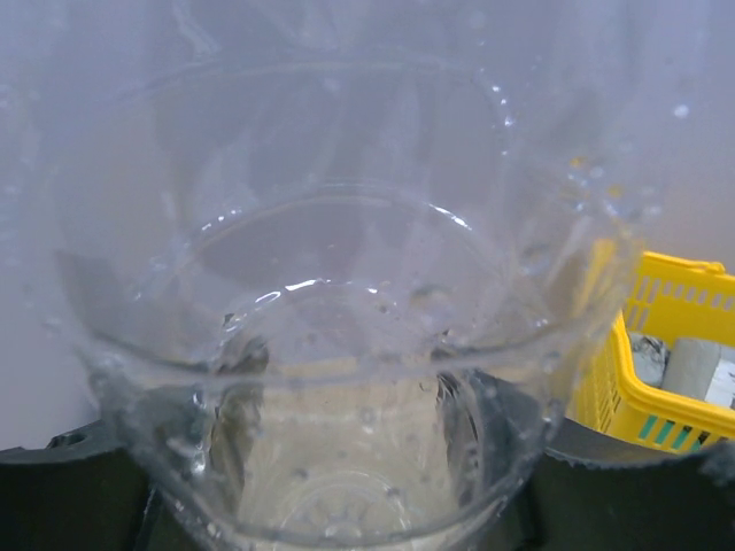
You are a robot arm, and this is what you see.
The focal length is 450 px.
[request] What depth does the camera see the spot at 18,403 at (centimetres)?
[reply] about 47.0 cm
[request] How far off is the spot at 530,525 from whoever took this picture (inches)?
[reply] about 2.6 in
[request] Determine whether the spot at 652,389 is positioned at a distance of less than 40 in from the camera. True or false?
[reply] true
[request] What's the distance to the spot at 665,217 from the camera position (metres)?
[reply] about 0.680 m
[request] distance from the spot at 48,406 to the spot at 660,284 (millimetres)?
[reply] about 827 mm
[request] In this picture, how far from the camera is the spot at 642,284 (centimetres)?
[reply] about 65.5 cm
